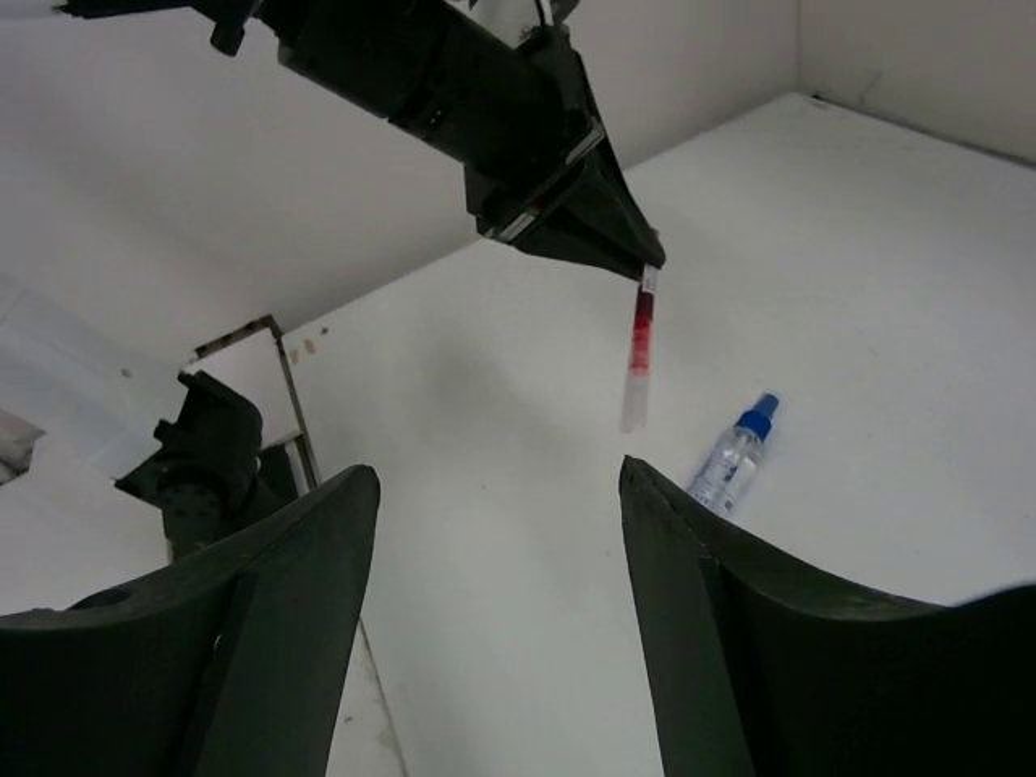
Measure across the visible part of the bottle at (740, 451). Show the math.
True size ≈ 3.0 cm
Edge pixels: (720, 439), (758, 463)
Apparent size = sqrt((758 - 720)^2 + (463 - 439)^2) = 45 px
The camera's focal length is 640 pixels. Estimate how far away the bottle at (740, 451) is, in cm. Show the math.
Distance = focal length * true size / apparent size = 640 * 3.0 / 45 = 42.7 cm
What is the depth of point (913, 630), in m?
0.042
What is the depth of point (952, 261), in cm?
52.3
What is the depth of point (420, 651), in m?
0.408
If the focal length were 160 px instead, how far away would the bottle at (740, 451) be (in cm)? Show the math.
Distance = focal length * true size / apparent size = 160 * 3.0 / 45 = 10.7 cm
